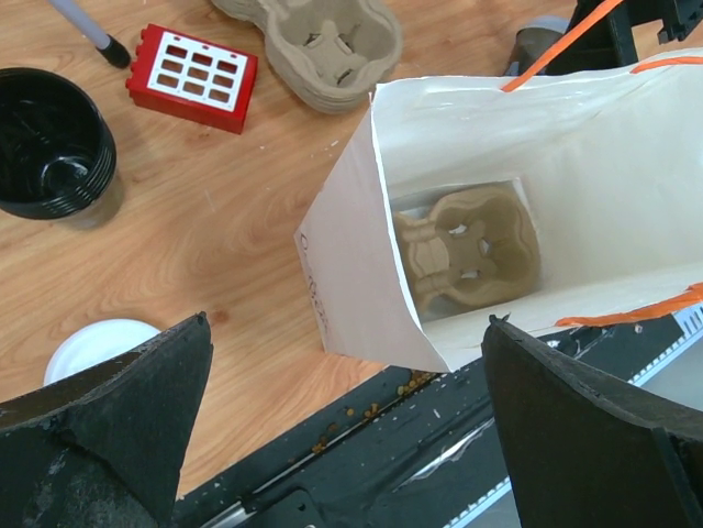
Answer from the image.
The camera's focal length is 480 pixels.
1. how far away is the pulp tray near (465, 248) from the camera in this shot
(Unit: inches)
18.8
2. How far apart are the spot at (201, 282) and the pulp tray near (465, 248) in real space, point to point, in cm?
25.5
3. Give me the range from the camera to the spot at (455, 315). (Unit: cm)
42.5
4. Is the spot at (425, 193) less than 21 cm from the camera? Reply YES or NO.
NO
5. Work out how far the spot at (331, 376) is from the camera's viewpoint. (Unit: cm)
42.9
